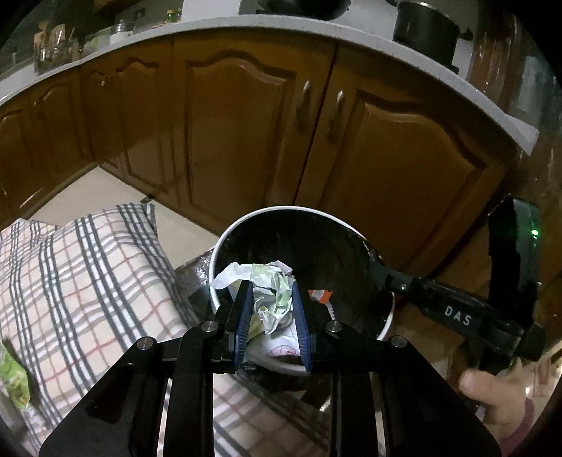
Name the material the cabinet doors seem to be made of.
Brown wood
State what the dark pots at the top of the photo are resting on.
The countertop
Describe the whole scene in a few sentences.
A gripper with dark fingers is holding crumpled, whitish material over a round bin with a black inside and a white rim. A table with a checked cloth is on the left, and brown cabinets under a curved pale countertop fill the background. A hand holds a black device marked Insta360 on the right.
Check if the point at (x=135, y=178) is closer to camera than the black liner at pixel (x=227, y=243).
no
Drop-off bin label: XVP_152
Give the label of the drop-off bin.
XVP_152
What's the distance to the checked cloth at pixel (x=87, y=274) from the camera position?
7.3 inches
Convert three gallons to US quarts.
12 quarts
